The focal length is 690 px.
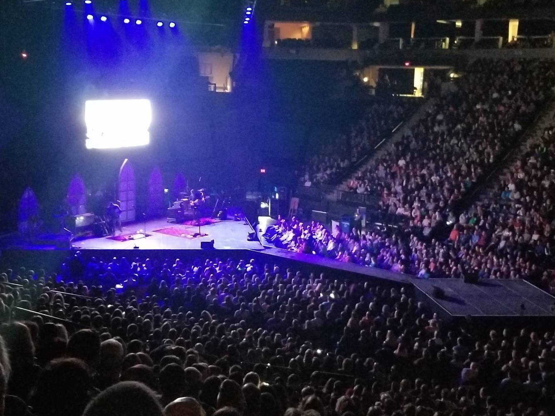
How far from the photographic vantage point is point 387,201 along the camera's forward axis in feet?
75.2

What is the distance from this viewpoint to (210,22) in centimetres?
2959

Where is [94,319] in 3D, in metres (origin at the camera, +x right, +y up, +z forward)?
(-2.50, -1.51, 9.36)

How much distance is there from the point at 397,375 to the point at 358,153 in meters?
16.7

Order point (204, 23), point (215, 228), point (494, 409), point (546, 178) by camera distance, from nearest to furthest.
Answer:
point (494, 409)
point (546, 178)
point (215, 228)
point (204, 23)

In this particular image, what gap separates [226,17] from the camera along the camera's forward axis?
100 feet

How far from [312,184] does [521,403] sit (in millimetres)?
16508

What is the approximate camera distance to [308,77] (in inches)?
1363

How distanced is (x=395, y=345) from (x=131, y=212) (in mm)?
15724

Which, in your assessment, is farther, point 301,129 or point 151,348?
point 301,129

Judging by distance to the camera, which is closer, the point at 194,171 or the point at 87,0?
the point at 87,0

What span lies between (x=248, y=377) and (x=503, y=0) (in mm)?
31278

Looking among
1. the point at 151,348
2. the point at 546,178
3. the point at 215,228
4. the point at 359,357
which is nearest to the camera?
the point at 151,348

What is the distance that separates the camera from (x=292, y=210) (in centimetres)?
2570

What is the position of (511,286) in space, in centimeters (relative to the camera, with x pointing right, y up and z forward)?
(565, -188, 1713)

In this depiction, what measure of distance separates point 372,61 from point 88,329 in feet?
107

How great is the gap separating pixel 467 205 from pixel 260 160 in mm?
11104

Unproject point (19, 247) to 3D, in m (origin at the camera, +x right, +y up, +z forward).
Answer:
(-7.89, -1.21, 20.74)

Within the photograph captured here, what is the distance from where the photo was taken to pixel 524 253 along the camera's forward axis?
18.4 m

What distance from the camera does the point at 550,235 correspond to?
18.6 meters

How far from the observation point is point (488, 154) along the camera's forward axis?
23.7m

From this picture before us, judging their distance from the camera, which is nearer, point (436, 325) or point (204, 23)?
point (436, 325)

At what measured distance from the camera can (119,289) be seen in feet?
48.9
